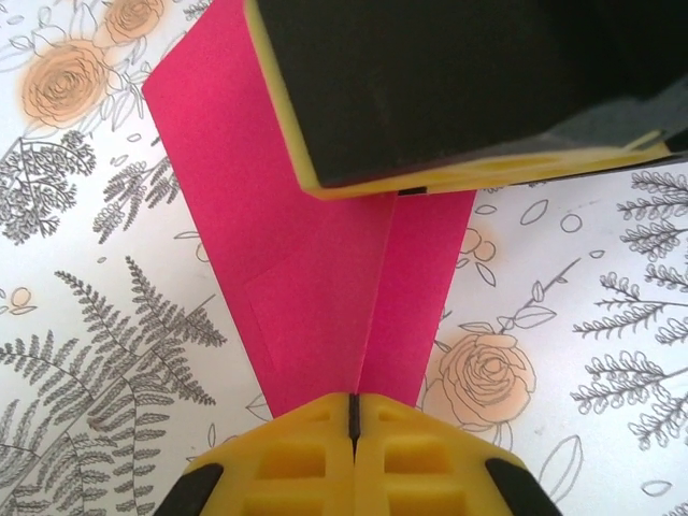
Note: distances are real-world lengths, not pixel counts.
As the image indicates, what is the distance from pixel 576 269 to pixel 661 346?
0.100 feet

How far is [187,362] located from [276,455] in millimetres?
77

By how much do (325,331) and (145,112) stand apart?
11.5 cm

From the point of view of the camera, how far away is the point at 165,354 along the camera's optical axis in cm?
13.9

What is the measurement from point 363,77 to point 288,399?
10.4 centimetres

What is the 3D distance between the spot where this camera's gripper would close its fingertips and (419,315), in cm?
4.4

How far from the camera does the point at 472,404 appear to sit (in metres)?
0.12

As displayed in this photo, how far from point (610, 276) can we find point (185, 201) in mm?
143

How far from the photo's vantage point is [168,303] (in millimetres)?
143

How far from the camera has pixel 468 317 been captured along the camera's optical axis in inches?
5.02

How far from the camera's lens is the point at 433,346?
0.13m

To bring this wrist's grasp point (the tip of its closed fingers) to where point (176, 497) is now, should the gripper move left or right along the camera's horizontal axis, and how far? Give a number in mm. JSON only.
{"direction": "left", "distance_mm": 25}

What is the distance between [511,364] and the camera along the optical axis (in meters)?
0.12

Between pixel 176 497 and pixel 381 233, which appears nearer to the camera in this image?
pixel 176 497

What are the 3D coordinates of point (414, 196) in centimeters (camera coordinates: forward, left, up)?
(13.4, -2.1, 2.0)

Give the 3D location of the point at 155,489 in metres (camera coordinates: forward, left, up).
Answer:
(0.129, 0.060, -0.072)

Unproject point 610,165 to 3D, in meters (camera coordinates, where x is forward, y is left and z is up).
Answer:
(0.065, -0.041, 0.015)

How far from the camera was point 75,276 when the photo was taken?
5.95 inches

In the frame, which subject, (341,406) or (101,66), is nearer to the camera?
(341,406)

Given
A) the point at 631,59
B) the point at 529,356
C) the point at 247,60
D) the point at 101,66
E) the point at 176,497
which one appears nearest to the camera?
the point at 631,59

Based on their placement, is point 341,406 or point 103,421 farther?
point 103,421

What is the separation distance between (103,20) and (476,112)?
0.674 ft

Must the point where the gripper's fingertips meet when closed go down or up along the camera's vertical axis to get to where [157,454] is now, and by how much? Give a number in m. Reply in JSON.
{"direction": "down", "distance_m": 0.027}

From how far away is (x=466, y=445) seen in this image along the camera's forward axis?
2.64 inches

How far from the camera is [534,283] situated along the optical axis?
5.00 inches

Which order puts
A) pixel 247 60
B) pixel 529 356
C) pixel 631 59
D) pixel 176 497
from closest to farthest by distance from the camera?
pixel 631 59
pixel 176 497
pixel 529 356
pixel 247 60

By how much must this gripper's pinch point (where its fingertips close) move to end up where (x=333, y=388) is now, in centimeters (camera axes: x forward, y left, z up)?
(2.9, 0.6, -0.4)
